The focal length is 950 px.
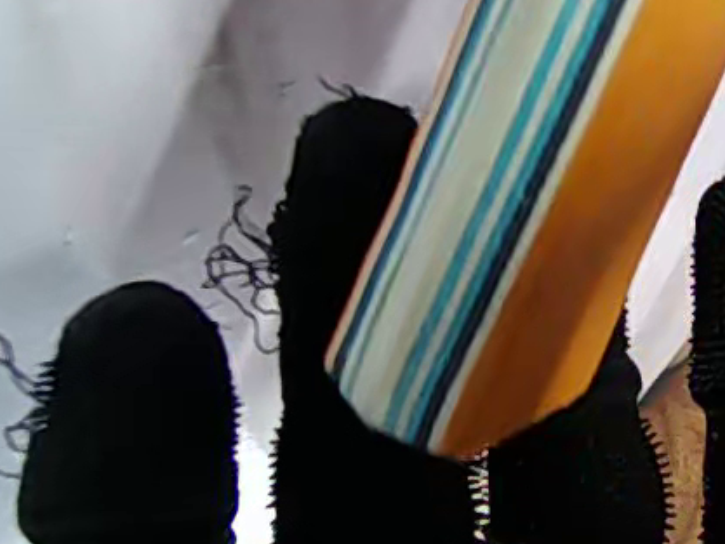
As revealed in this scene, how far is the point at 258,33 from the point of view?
0.367ft

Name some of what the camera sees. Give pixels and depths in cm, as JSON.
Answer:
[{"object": "handle", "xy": [600, 19], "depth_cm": 7.2}]

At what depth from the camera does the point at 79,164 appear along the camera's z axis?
11.0 centimetres

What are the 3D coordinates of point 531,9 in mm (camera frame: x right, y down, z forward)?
(13, -21, 74)

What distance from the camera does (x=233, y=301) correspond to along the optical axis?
5.64 inches

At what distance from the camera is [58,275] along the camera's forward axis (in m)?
0.120

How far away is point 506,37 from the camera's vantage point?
7.5cm

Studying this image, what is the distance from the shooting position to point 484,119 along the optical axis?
3.04 inches

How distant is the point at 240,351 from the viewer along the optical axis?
0.153m

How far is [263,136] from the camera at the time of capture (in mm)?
124

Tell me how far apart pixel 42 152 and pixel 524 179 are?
53 millimetres

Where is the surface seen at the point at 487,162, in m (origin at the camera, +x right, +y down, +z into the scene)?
(0.010, -0.009, 0.078)
